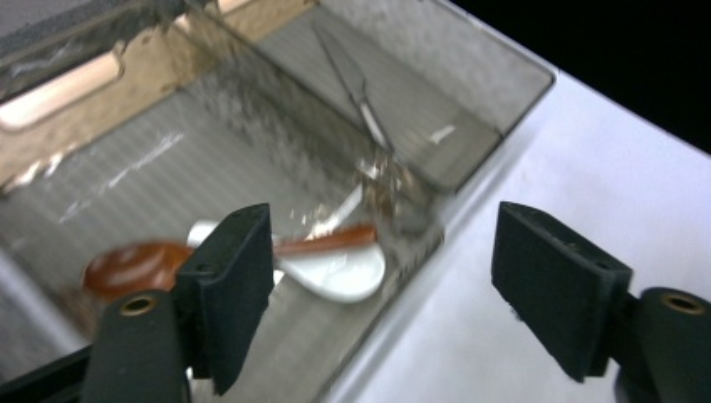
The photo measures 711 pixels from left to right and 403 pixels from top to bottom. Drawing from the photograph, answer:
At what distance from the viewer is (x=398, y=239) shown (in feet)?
0.793

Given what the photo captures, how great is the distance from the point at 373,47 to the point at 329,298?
25.9cm

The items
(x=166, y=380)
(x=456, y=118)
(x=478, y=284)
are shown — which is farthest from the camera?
(x=456, y=118)

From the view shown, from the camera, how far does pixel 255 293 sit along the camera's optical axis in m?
0.083

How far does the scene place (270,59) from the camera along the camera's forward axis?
9.57 inches

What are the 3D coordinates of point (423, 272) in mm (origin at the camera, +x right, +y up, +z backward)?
(50, -52, -269)

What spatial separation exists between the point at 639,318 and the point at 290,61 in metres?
0.346

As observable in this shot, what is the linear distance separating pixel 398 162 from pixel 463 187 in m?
0.042

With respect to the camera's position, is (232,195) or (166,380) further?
(232,195)

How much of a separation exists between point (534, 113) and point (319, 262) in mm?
269

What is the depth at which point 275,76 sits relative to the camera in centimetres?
24.6

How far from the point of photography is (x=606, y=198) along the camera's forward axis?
1.073 ft

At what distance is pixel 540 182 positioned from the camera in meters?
0.325

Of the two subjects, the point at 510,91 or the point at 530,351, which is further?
the point at 510,91

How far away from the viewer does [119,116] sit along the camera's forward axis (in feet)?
0.949

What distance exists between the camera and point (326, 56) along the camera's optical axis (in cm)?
36.0

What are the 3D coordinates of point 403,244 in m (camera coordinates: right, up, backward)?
(0.032, -0.028, -0.240)
